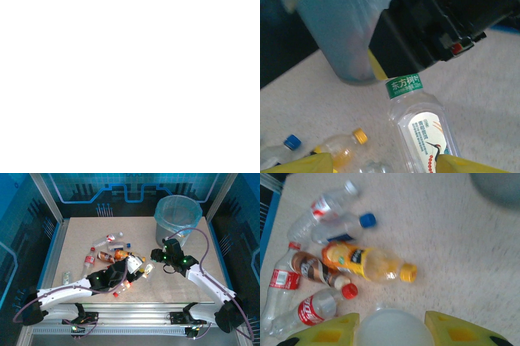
Align with the crane label at pixel column 420, row 123: left or right?

right

how far forward along the approach axis is the crane label at pixel column 420, row 123 relative to the finger tips
(in millimeters) A rough figure will do.

71 mm

